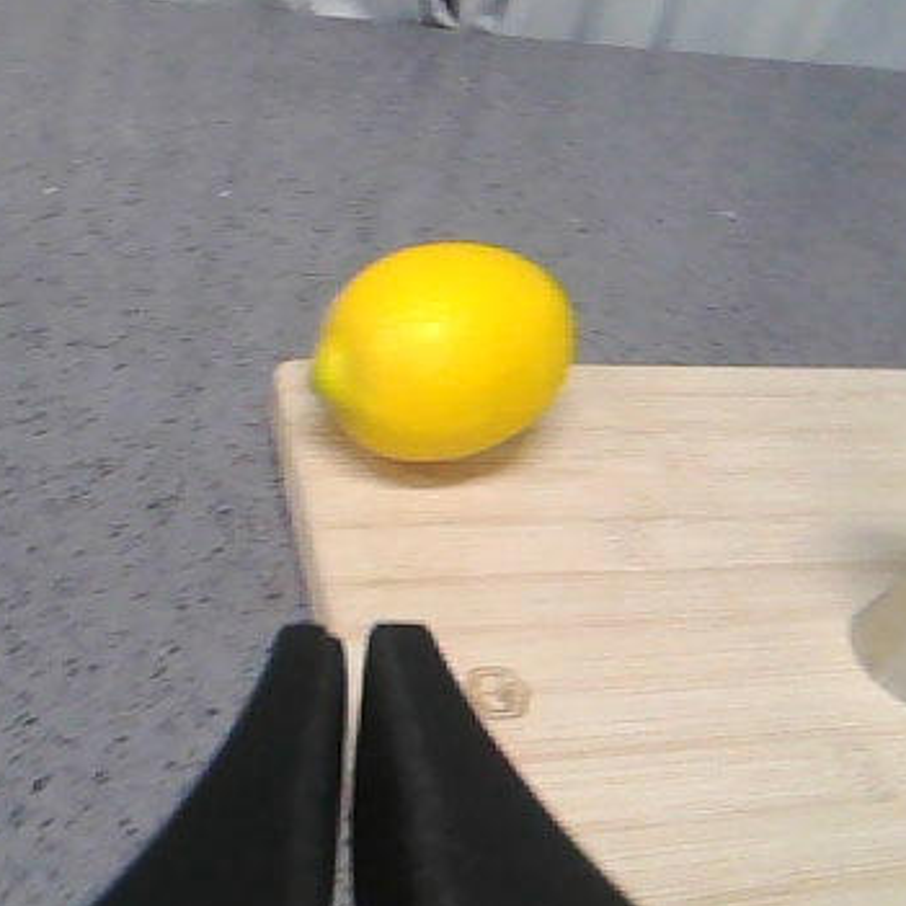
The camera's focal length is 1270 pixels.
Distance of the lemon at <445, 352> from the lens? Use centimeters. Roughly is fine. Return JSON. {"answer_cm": 36}
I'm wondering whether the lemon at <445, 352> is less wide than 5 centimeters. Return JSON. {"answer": false}
